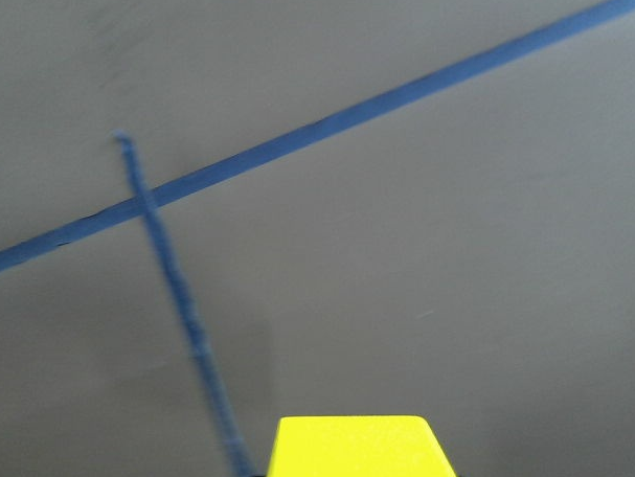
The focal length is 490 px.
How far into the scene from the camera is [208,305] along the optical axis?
0.810 feet

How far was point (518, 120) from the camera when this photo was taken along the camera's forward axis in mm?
244

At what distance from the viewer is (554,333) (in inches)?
9.72

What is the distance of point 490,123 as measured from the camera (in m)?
0.244

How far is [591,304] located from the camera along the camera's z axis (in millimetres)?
247

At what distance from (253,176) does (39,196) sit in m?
0.108

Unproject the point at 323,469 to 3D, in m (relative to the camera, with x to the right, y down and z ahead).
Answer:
(0.002, 0.060, 0.126)

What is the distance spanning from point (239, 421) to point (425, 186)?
0.499 ft

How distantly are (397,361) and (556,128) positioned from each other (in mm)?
143

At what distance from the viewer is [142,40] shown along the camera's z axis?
0.797ft

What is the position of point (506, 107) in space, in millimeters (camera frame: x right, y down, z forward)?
(95, -66, 243)

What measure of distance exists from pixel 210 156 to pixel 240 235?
0.042m

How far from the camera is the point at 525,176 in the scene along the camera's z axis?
0.802ft

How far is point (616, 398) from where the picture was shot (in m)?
0.248

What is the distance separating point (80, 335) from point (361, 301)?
0.471 ft

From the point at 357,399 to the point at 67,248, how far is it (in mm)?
165

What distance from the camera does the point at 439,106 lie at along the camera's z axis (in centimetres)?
24.3

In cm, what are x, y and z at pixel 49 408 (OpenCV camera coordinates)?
(-13.6, 8.7, 24.8)
